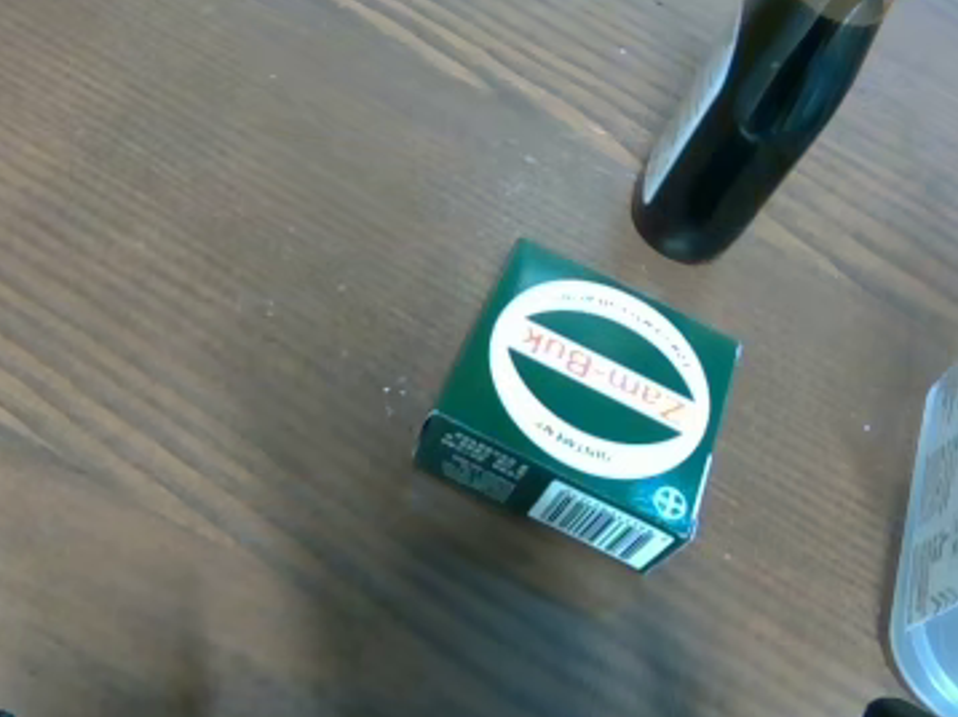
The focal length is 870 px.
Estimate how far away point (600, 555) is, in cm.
21.3
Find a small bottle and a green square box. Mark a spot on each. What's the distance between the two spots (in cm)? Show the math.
Small bottle: pixel (777, 76), depth ≈ 21.4 cm
Green square box: pixel (576, 418), depth ≈ 20.0 cm
Difference across the image ≈ 10.0 cm
Depth difference = 21.4 - 20.0 = 1.4 cm
Total distance = √(difference across the image² + depth difference²) = √(10.0² + 1.4²) = 10.1 cm
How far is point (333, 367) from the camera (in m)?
0.222
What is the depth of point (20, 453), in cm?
19.3
